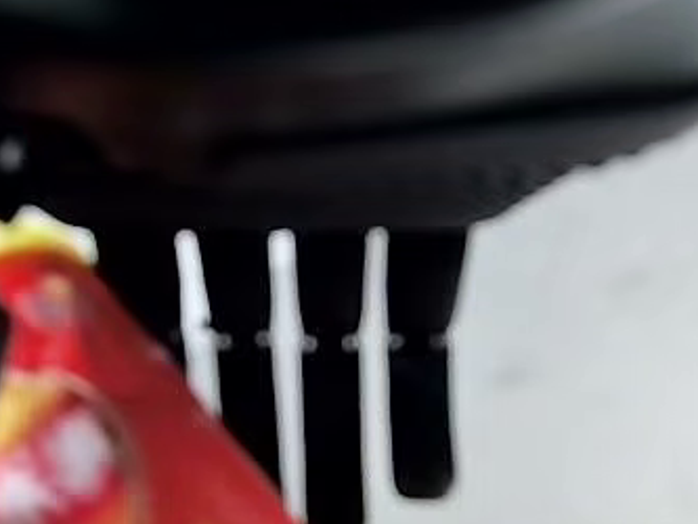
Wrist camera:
- distance from the spot at pixel column 275, row 208 to the spot at pixel column 575, row 139, in millimeters? Return JSON.
- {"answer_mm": 33}
- distance from the spot at pixel column 409, row 187 to the spot at pixel column 42, row 277, in millimeters? Return JSON.
- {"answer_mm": 58}
- distance from the spot at pixel column 166, row 464 to the spot at pixel column 284, row 193, in millimeters? Return JSON.
- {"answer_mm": 42}
- What's the depth to the spot at pixel column 166, row 464, in millimeters? Return JSON.
- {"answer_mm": 84}
